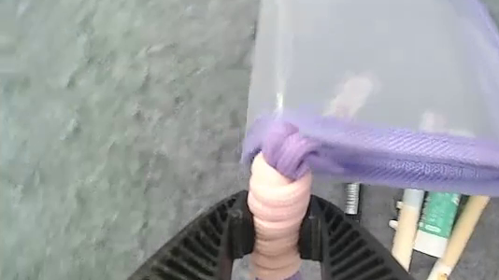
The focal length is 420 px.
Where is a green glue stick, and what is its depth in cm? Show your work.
Pixel: (434, 227)
Endpoints: (421, 218), (451, 226)
Size in pixels = sqrt((451 - 421)^2 + (226 - 218)^2) = 31 px
True size: about 2.0 cm
Depth = focal length * true size / size in pixels = 420 * 2.0 / 31 = 27.1 cm
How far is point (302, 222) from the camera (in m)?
0.127
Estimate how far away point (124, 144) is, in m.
0.283
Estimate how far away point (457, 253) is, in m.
0.273
